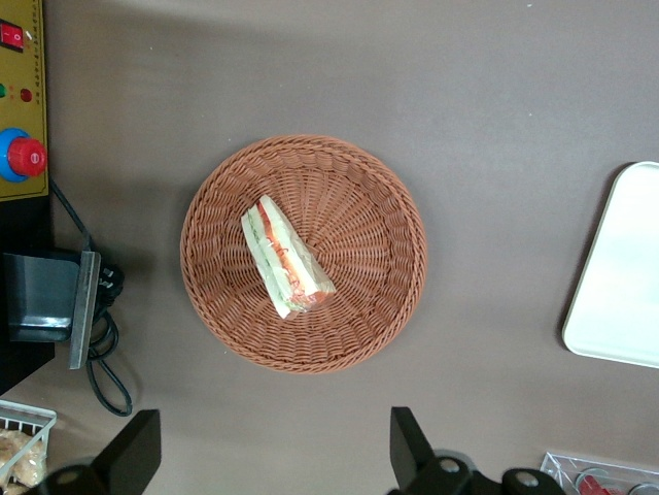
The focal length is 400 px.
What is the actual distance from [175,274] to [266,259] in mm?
169

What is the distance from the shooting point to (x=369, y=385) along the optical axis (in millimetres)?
574

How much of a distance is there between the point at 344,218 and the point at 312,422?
12.19 inches

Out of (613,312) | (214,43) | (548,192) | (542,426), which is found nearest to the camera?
(214,43)

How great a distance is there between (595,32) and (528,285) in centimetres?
31.2

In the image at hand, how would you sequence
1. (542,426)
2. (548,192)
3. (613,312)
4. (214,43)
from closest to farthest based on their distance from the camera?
1. (214,43)
2. (548,192)
3. (613,312)
4. (542,426)

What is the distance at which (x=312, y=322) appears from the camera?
0.539 metres

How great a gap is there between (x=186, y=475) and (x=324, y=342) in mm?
323

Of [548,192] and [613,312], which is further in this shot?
[613,312]

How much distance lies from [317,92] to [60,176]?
346mm

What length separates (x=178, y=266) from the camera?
536 mm

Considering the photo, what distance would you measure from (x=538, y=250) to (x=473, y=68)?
24.5 centimetres

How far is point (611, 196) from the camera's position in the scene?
19.93 inches

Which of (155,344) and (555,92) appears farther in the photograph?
(155,344)

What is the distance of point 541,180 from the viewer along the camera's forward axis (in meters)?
0.505

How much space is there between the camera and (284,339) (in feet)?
1.760

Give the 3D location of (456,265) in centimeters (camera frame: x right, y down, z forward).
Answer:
(16.6, 1.7, 53.2)

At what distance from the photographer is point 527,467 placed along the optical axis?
602 mm

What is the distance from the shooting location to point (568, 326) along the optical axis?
54.7 cm

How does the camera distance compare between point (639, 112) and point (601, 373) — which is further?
point (601, 373)

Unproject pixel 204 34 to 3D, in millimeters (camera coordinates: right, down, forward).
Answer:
(-152, -259, 472)

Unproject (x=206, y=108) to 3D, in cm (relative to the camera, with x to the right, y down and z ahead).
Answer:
(-15.5, -17.7, 49.0)

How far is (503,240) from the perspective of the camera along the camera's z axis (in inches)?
20.62
